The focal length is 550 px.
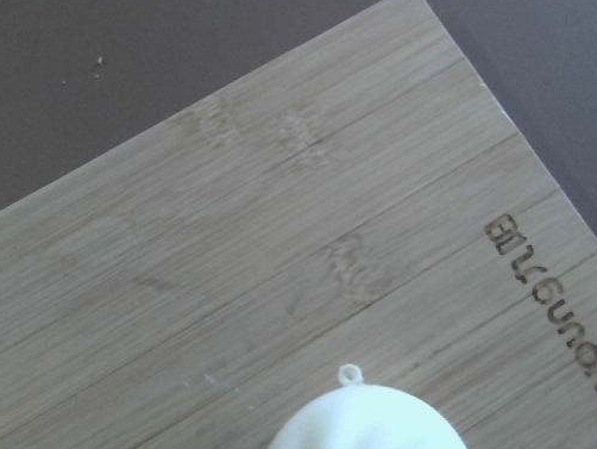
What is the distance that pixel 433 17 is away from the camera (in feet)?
0.62

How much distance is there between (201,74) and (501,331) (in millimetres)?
135

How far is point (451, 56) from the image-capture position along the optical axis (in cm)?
18.5

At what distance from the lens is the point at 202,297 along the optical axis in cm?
17.2

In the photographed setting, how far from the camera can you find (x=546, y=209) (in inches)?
6.74

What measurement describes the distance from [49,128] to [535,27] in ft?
0.59

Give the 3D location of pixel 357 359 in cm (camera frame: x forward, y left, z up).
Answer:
(16.4, -1.8, -4.0)

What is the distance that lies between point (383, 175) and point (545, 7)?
9.5 cm

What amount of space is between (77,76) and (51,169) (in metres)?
0.04

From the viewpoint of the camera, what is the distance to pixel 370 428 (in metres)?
0.13

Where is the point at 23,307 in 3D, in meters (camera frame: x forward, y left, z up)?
(0.175, 0.085, -0.026)

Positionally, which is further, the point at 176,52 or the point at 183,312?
the point at 176,52

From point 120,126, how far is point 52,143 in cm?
2.4

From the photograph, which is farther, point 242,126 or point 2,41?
point 2,41

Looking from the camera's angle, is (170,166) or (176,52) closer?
(170,166)

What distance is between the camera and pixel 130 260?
176mm

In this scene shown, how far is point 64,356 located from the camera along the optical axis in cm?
17.1

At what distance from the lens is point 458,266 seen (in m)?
0.17

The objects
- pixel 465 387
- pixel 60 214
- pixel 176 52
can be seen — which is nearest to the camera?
pixel 465 387

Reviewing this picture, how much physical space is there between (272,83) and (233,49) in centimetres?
2.9

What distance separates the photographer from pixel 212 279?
17.3cm

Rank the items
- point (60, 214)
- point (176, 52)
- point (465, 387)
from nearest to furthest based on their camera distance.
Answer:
point (465, 387), point (60, 214), point (176, 52)

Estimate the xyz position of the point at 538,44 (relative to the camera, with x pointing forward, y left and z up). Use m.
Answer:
(0.198, -0.088, 0.066)
